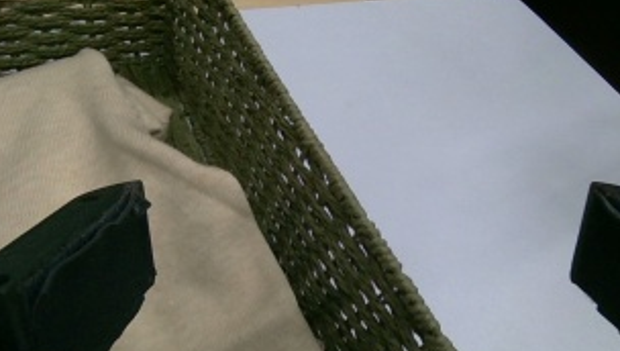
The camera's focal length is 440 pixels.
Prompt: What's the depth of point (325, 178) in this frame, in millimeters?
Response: 199

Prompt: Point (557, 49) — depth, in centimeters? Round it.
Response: 61

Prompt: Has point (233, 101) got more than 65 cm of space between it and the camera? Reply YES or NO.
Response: NO

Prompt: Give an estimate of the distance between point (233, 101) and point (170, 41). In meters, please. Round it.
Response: 0.11

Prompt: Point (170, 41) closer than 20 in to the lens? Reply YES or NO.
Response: YES

